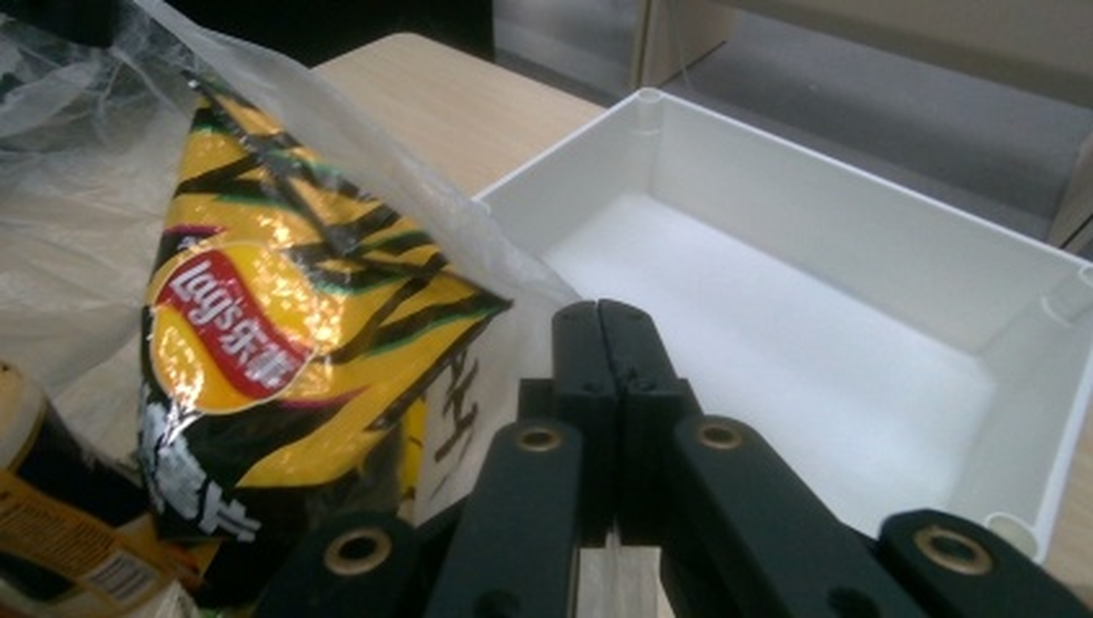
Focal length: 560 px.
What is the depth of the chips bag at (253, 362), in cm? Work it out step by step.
True size ≈ 12.4 cm
Endpoints: (160, 528), (353, 187)
Size in the image = √((353 − 160)² + (528 − 187)²) = 392 px
Depth = focal length × true size ÷ size in the image = 560 × 12.4 ÷ 392 = 17.7 cm
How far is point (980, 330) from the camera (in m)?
0.333
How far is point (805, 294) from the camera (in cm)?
37.6
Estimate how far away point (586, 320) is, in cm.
11.0
